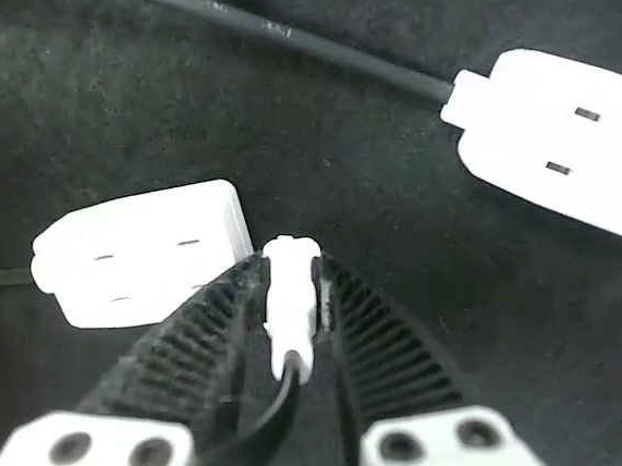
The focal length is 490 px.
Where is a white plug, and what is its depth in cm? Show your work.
Pixel: (290, 306)
Edges: (266, 308), (317, 310)
Size in the image = √((317 − 266)² + (310 − 308)²) = 51 px
Physical size ≈ 1.2 cm
Depth = focal length × physical size ÷ size in the image = 490 × 1.2 ÷ 51 = 11.5 cm
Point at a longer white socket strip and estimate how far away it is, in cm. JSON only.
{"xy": [575, 142], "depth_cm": 9.6}
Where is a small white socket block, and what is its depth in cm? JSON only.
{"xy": [138, 252], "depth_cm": 12.4}
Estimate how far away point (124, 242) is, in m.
0.12
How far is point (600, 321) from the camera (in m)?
0.13
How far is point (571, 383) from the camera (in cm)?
14.2
